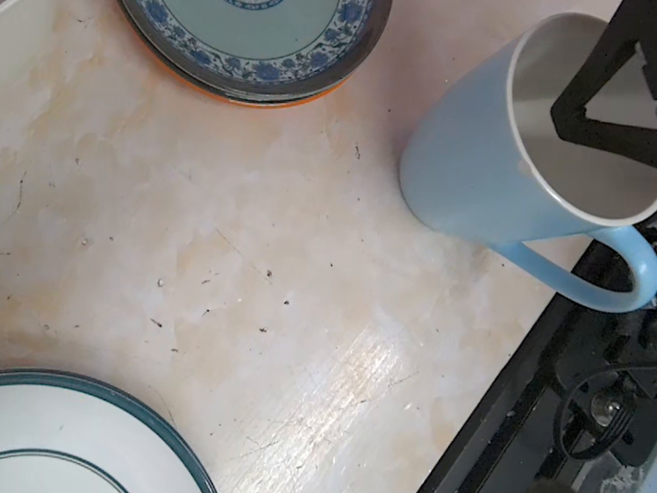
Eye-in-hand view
Q: Out of the surface at (369, 189) and the surface at (105, 12), which is closer in?
A: surface at (105, 12)
Q: What's the z-distance of the surface at (185, 477) from the camera in m? No need to be exact. Number only.
A: 0.25
Q: Quick one: depth of the surface at (150, 345) in m? No need to be exact. Number only.
A: 0.27
Q: How much distance separates the camera from the surface at (190, 104) in m? No need to be exact. Number only.
A: 0.29
Q: Check whether the distance from the camera to the surface at (153, 111) is below 0.6 meters.
A: yes
Q: What is the Euclidean distance between the surface at (369, 189) and the surface at (153, 111) in m? No need to be exact. Number only.
A: 0.12
Q: Could you estimate how far the surface at (496, 476) is from the camera in m? No need to be exact. Number only.
A: 0.33
